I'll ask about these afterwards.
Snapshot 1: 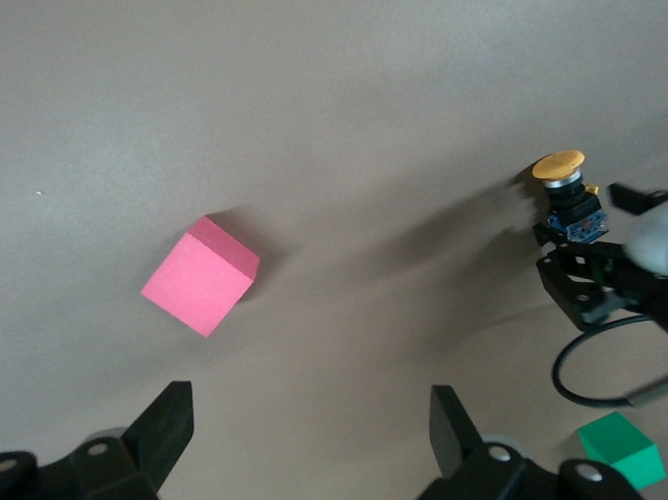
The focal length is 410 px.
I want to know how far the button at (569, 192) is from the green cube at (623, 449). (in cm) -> 27.8 cm
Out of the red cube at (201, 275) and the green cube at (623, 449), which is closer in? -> the red cube
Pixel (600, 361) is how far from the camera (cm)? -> 42.1 cm
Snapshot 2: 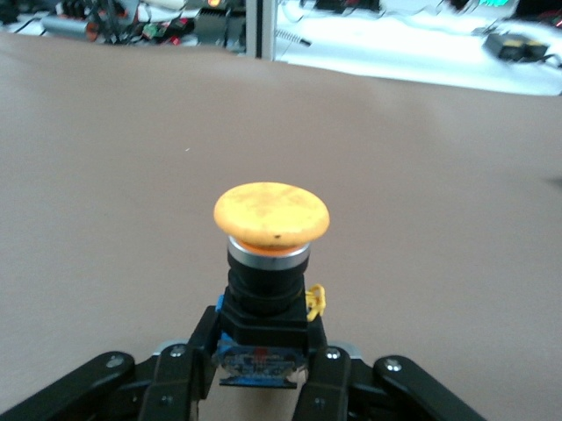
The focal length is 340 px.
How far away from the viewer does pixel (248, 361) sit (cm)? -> 13.0 cm
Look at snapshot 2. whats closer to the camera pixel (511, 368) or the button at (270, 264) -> the button at (270, 264)
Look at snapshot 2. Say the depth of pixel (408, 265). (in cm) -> 23.5 cm
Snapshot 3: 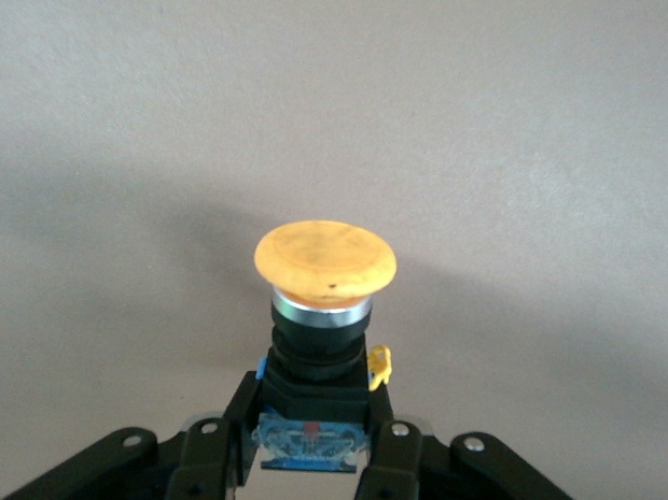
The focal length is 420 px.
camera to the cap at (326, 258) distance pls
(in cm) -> 11.8 cm
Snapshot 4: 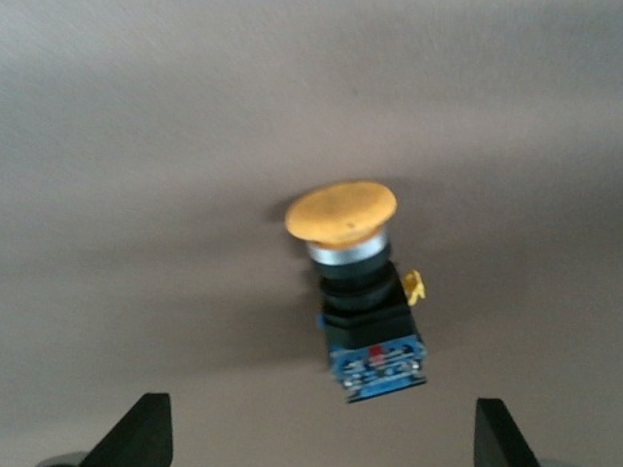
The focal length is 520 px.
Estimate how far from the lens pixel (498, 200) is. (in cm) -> 19.7 cm
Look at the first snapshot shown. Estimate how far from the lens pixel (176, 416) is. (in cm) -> 13.6 cm
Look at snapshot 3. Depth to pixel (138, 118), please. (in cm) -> 19.8 cm
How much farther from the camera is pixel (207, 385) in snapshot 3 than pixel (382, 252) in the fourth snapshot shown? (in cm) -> 4.5 cm
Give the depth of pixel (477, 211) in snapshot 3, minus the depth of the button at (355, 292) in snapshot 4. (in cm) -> 2.8 cm
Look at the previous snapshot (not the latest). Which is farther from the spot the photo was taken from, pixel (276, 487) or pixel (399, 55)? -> pixel (276, 487)
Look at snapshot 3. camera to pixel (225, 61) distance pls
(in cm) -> 19.5 cm
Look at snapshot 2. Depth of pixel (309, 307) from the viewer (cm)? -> 14.9 cm
